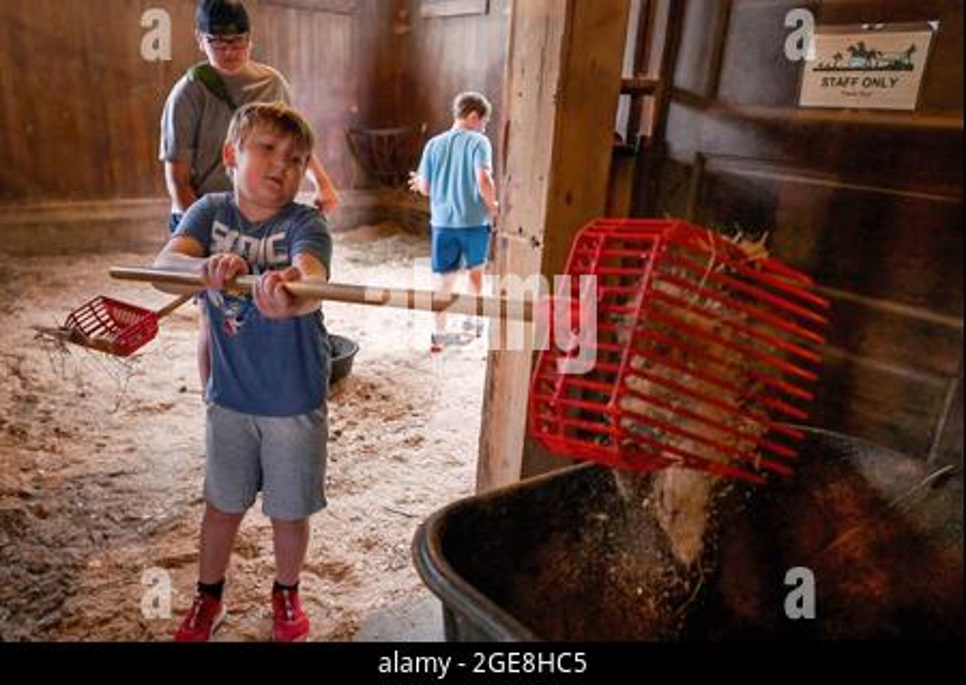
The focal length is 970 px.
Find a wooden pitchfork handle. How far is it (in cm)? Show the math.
Pixel: (350, 293)
Endpoints: (110, 271), (531, 310)
Size in pixels = √((531 − 110)² + (310 − 271)²) = 423 px
Actual size ≈ 76.0 cm
Distance from the camera = focal length × actual size / size in pixels = 970 × 76.0 / 423 = 174.3 cm
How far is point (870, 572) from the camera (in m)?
1.736
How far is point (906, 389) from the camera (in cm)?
190.6
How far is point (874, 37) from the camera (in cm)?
186.9
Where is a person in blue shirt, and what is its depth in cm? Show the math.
Pixel: (258, 357)
Endpoints: (262, 104), (275, 636)
Size in pixels = √((275 − 262)² + (636 − 104)²) = 532 px
Actual size ≈ 109.7 cm
Distance from the camera = focal length × actual size / size in pixels = 970 × 109.7 / 532 = 200.0 cm
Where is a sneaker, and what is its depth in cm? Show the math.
Pixel: (288, 617)
Endpoints: (282, 591), (295, 640)
Size in pixels = √((295 − 282)² + (640 − 591)²) = 51 px
Actual size ≈ 11.6 cm
Distance from the camera = focal length × actual size / size in pixels = 970 × 11.6 / 51 = 220.6 cm
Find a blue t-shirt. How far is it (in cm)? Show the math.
Pixel: (239, 325)
Endpoints: (230, 194), (277, 415)
Size in pixels = √((277 − 230)² + (415 − 194)²) = 226 px
Actual size ≈ 46.4 cm
Distance from the camera = focal length × actual size / size in pixels = 970 × 46.4 / 226 = 199.2 cm
